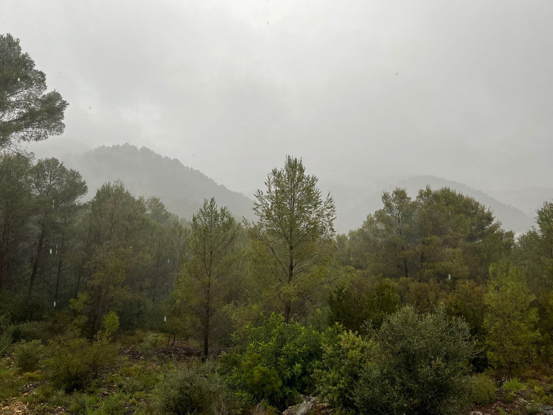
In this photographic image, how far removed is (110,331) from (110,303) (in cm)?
359

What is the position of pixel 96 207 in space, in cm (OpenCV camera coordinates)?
(-1744, -1, 2408)

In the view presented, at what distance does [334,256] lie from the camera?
15.9m

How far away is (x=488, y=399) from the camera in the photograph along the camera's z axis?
7867 mm

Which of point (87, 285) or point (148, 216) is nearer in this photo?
point (87, 285)

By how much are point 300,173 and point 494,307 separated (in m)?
11.1

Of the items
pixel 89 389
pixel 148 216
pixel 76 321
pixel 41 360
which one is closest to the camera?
pixel 89 389

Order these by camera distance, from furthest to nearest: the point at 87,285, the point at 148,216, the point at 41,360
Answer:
the point at 148,216 → the point at 87,285 → the point at 41,360

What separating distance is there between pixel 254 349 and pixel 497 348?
11.1 m

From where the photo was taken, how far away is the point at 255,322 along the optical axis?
13.9m

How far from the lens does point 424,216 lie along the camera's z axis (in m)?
24.0

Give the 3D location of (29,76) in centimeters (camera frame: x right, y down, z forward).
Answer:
(-1525, -809, 1535)

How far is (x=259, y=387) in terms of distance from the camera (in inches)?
329

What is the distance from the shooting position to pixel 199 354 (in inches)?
699

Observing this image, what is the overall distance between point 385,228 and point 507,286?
13.0 metres

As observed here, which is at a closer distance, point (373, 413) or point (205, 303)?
point (373, 413)

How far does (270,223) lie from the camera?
13.3 metres

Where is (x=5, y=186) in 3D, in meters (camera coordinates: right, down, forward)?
(-20.39, -1.58, 18.75)

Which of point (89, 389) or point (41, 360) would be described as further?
point (41, 360)

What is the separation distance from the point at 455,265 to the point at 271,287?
654 inches

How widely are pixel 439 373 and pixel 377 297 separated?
24.7ft

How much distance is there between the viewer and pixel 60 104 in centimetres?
1675

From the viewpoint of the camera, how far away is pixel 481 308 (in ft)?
48.3
